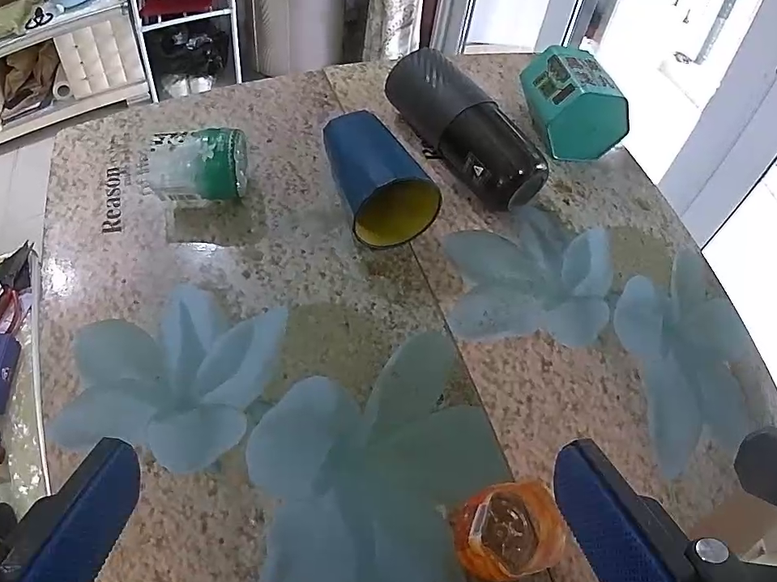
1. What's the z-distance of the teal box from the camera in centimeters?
around 43.6 cm
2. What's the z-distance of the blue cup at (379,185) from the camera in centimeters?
around 36.3 cm
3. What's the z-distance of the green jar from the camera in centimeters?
around 39.1 cm
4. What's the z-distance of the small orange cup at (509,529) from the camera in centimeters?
around 25.8 cm
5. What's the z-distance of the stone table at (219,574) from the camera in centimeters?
around 28.6 cm
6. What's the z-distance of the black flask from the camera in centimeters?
around 42.6 cm
